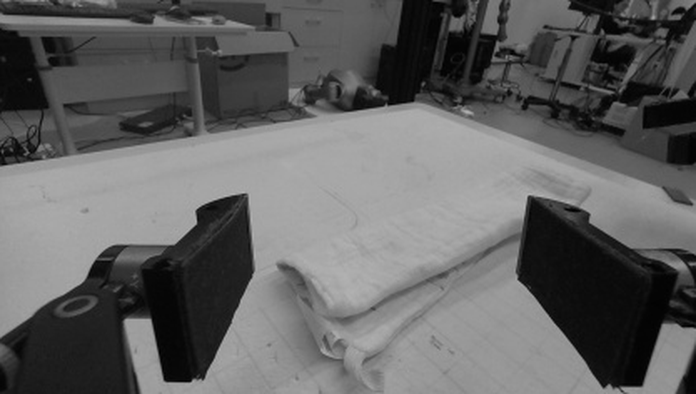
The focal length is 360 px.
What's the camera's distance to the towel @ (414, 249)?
0.26 m
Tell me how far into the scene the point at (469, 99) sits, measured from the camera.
3.64 m
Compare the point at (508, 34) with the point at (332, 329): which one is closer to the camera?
the point at (332, 329)
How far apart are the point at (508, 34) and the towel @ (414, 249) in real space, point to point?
4.37 m
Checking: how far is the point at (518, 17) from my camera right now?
3.78 m
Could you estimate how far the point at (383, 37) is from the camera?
3.46 m
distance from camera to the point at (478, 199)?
0.33 m
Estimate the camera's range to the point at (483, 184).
0.36 m
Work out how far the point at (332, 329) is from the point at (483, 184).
0.23 m
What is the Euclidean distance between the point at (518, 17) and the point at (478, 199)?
4.27 m
